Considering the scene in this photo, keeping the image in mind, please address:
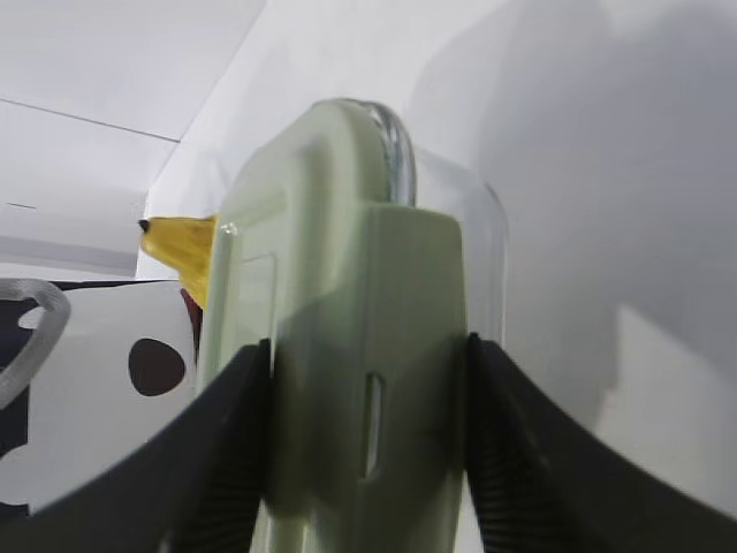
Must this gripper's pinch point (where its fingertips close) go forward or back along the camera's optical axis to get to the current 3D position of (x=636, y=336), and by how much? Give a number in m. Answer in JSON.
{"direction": "forward", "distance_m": 0.025}

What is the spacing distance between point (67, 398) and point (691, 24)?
1.336 feet

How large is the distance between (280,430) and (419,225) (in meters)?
0.046

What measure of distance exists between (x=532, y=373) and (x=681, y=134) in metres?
0.079

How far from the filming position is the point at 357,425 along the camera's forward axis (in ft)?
0.300

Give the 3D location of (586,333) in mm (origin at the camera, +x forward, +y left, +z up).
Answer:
(159, -60, -22)

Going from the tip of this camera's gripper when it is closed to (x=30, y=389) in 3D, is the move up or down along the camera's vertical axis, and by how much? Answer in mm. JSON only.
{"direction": "down", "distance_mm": 65}

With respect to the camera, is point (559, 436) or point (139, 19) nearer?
point (559, 436)

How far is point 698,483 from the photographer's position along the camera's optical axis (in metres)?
0.126

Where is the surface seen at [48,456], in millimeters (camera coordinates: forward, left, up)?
(362, 205, -128)

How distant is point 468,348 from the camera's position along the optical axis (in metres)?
0.110

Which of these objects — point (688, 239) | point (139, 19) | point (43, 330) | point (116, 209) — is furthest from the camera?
point (116, 209)

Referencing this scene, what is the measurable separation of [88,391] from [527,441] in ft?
1.284

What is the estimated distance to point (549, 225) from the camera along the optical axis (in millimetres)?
177

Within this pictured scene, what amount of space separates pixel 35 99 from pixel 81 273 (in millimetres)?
825

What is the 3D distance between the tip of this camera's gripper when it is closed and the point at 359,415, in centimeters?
2.9

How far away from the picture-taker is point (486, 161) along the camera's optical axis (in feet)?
0.684

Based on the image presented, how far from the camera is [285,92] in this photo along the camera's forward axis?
16.40 inches

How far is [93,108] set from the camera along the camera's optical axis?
68.3 centimetres

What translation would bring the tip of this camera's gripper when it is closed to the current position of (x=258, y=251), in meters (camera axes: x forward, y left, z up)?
(0.023, 0.028, 0.026)

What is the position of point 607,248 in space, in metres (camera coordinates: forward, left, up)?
(0.158, -0.066, 0.002)

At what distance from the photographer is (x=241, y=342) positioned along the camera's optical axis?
148 mm

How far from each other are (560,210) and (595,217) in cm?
1.4

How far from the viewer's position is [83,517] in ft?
0.204

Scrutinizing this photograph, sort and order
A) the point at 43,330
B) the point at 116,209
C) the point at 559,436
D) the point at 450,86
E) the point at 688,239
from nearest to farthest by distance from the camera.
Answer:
the point at 559,436 < the point at 688,239 < the point at 450,86 < the point at 43,330 < the point at 116,209

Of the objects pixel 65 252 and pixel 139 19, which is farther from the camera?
pixel 65 252

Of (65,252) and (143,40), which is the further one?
(65,252)
